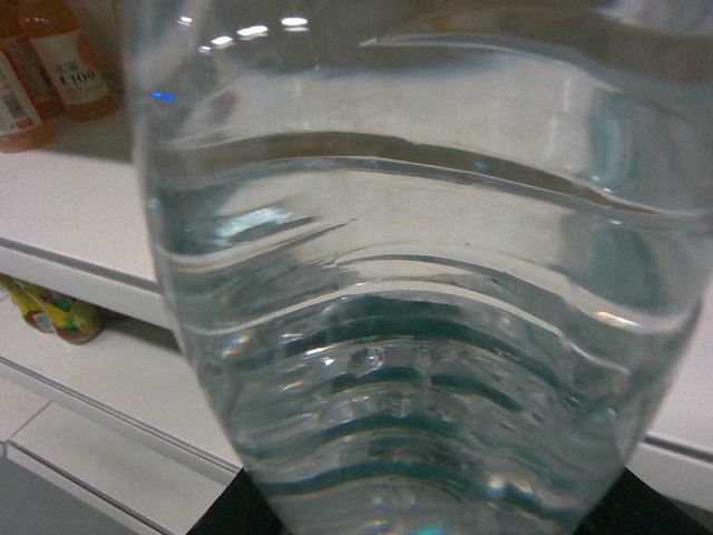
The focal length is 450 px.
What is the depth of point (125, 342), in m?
0.661
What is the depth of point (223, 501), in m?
0.075
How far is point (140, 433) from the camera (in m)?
0.558
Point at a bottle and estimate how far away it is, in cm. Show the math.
Pixel: (65, 52)
Edges: (45, 67), (89, 44)
Span in the image = √((89 - 45)² + (67 - 44)²) = 50 px
Actual span ≈ 5.9 cm
Distance = focal length × actual span / span in the image = 450 × 5.9 / 50 = 53.1 cm
